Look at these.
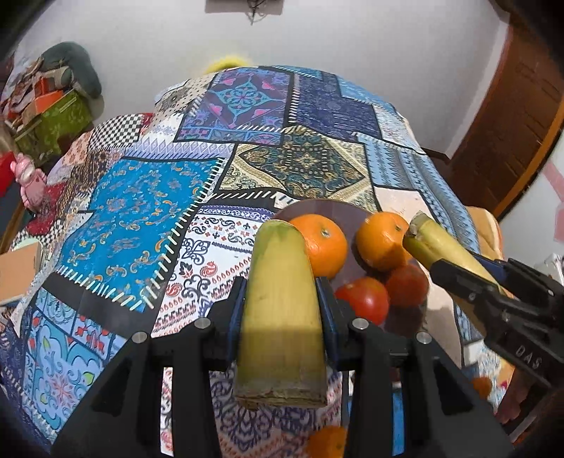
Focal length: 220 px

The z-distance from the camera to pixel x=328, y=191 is 29 cm.
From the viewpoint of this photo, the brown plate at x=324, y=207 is 26 cm away.
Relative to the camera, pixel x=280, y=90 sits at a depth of 41 cm.
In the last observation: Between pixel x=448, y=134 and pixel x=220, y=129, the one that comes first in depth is pixel x=220, y=129.
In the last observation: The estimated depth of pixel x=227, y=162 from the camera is 32 cm.
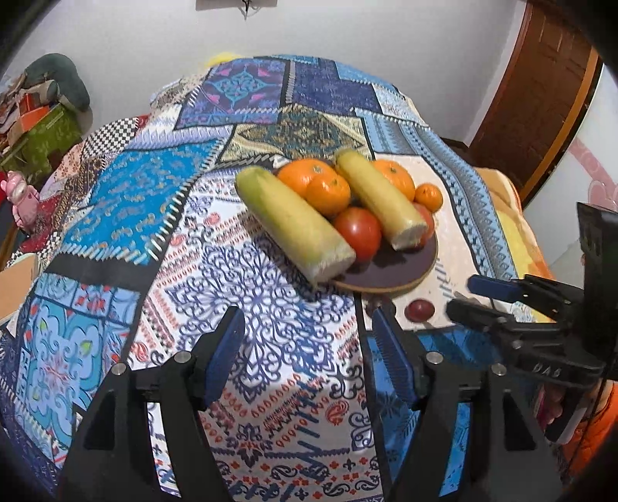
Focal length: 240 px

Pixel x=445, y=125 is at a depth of 164 cm.
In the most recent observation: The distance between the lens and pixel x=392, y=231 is 18 cm.
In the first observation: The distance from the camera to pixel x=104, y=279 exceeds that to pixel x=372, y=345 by 9 cm.
